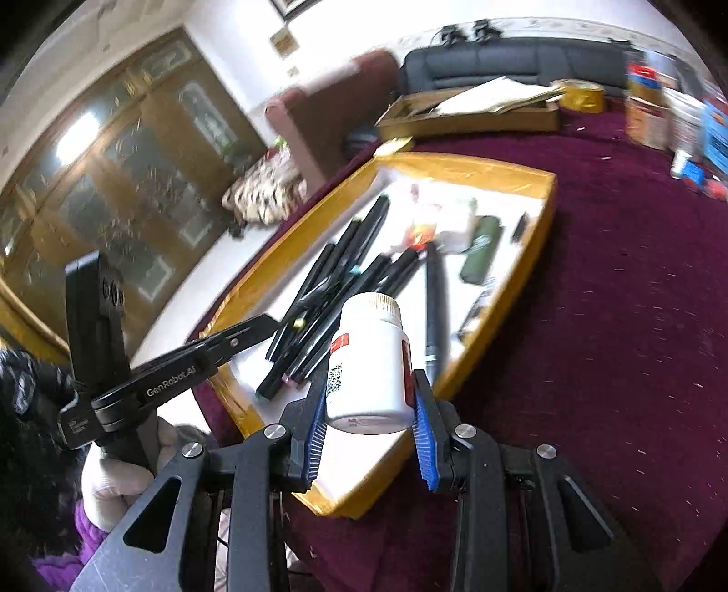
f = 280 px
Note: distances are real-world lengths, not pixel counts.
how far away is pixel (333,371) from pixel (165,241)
3.0 metres
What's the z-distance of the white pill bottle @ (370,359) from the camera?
0.1 metres
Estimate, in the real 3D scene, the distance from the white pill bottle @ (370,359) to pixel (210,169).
3.2 metres
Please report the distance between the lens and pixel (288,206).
1.7 metres
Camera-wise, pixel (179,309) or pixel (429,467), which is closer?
pixel (429,467)
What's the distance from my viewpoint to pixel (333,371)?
0.1 metres
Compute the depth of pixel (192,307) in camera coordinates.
2.1 metres
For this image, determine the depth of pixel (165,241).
2.2 metres
